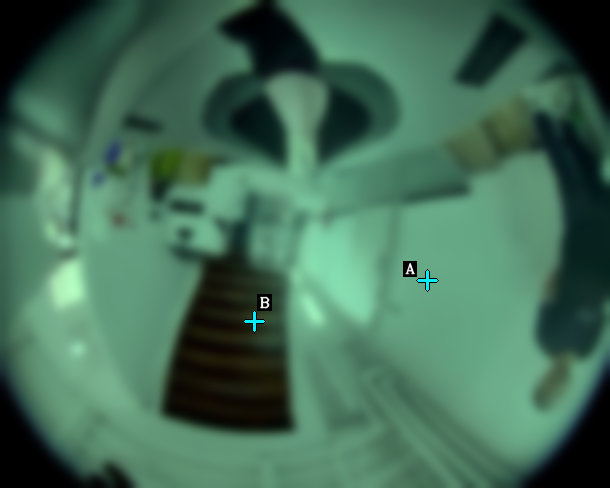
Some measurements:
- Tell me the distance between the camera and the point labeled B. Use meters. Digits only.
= 1.63
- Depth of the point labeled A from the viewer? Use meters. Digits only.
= 1.26
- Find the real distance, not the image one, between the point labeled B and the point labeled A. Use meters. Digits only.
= 2.10
